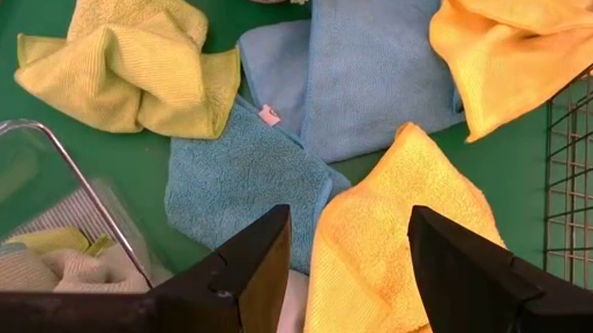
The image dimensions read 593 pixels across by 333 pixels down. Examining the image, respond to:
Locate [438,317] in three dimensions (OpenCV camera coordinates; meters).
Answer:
(0.033, 0.034, 0.085)

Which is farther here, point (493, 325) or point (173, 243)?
point (173, 243)

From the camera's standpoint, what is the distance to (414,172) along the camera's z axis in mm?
295

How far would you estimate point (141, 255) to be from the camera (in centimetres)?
28.7

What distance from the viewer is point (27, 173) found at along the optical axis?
325 mm

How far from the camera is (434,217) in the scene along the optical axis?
9.4cm

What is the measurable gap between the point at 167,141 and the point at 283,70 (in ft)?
0.40

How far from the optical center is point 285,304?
0.24 meters

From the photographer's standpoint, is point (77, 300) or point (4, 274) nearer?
point (77, 300)

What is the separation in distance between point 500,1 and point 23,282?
407 millimetres

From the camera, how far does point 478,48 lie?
301 millimetres

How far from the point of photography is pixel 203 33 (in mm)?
333

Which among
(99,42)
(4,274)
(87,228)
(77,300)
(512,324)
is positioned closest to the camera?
(77,300)

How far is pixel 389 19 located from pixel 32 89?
309 mm

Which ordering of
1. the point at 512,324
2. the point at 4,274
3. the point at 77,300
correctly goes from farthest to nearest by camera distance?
the point at 4,274
the point at 512,324
the point at 77,300

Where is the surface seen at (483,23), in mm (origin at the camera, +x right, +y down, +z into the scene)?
(164, -125, 318)

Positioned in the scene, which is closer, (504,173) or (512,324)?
(512,324)

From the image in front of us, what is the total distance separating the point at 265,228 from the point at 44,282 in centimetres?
19.1

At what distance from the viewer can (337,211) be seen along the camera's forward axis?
0.859 ft

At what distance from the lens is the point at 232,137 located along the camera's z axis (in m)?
0.31

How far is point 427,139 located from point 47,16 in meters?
0.37

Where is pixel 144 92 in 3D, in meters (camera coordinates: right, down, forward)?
(-0.125, -0.061, 0.309)

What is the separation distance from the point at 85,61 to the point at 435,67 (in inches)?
11.22
